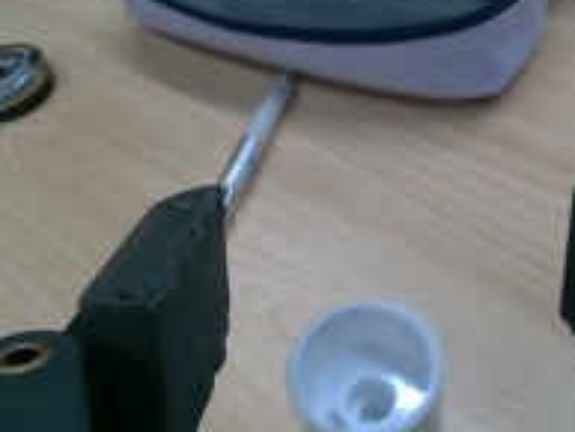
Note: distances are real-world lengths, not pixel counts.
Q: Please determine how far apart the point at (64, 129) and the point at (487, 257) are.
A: ~21.1 centimetres
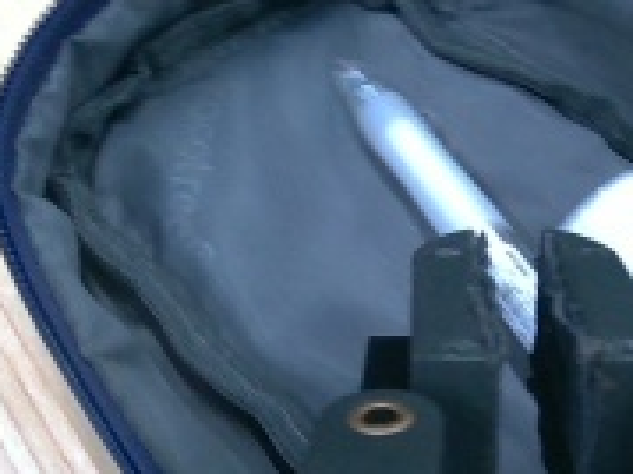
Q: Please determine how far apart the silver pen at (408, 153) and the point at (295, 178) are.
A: ~2.3 centimetres
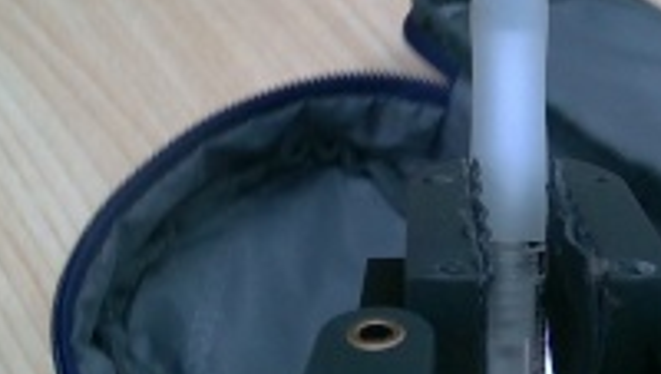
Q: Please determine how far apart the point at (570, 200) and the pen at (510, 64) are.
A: ~2.6 centimetres
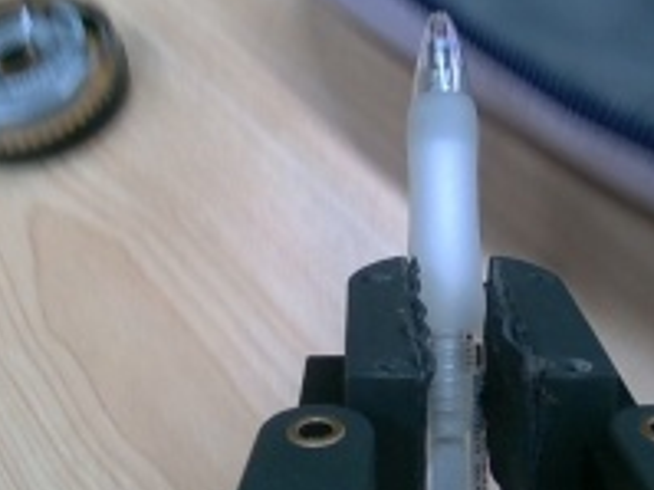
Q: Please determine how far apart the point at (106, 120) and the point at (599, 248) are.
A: ~12.3 centimetres
